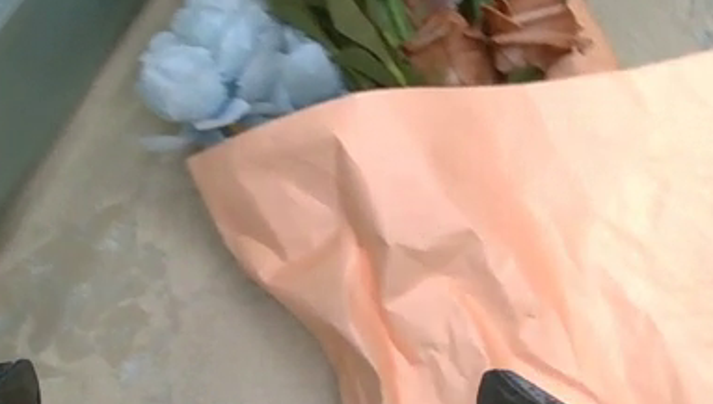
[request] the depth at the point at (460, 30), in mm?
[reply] Approximately 361 millimeters.
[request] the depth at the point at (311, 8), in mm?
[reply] Approximately 361 millimeters.
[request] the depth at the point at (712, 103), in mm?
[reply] Approximately 349 millimeters.
